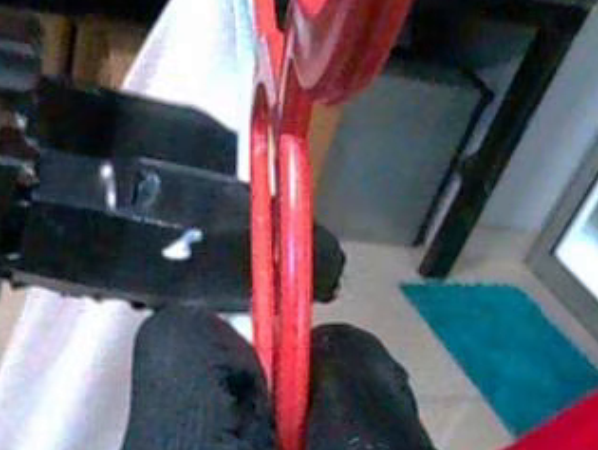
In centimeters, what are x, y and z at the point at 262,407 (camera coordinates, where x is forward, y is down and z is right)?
(7.2, 1.8, -0.4)

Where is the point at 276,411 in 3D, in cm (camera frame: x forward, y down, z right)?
(7.6, 1.9, -0.2)

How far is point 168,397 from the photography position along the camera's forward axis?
0.230 ft

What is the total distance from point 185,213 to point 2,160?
0.113 ft

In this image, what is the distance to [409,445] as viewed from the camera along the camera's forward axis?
70mm

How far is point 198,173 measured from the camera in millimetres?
146

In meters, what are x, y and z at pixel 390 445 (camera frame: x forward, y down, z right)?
(0.069, 0.020, 0.008)

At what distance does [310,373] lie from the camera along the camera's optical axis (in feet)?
0.263

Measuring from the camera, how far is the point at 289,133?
89mm

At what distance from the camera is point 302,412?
0.076 metres

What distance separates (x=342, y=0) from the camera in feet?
0.210

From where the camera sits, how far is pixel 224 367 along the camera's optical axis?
0.075 metres

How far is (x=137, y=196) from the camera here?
14.2cm
